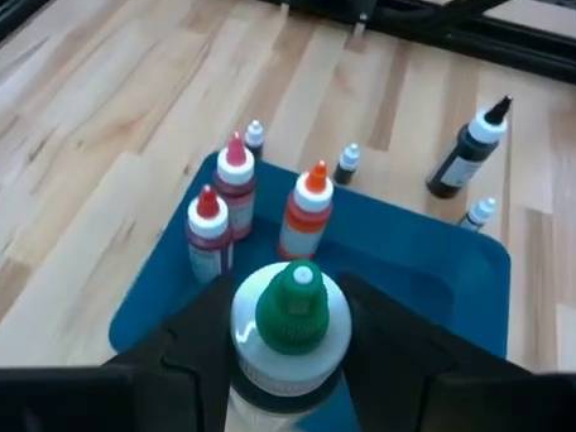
[request] Give me the direct distance from the surface at <389, 163> to the surface at <201, 409>. Measure in metres. Use a full sentence.
[reply] The distance of the surface at <389, 163> from the surface at <201, 409> is about 0.424 m.
[request] What's nearer the camera in this picture, the surface at <201, 409> or the surface at <156, 176>? Use a full sentence.
[reply] Measured from the camera, the closer of the surface at <201, 409> and the surface at <156, 176> is the surface at <201, 409>.
[request] Guess how far the surface at <133, 158> is from the lens. Measure in metres. Use a full sentence.
[reply] The surface at <133, 158> is at a depth of 0.415 m.
[request] What's the range from the camera to the surface at <527, 126>? Measure in metres. Use a full sentence.
[reply] The picture puts the surface at <527, 126> at a depth of 0.519 m.
[request] The surface at <527, 244> — depth? Measure in metres. Use a full sentence.
[reply] From the look of it, the surface at <527, 244> is 0.423 m from the camera.
[request] I need the actual distance from the surface at <133, 158> to the surface at <527, 244>, not the on-screen one. Measure in metres. Use a full sentence.
[reply] The actual distance between the surface at <133, 158> and the surface at <527, 244> is close to 0.407 m.
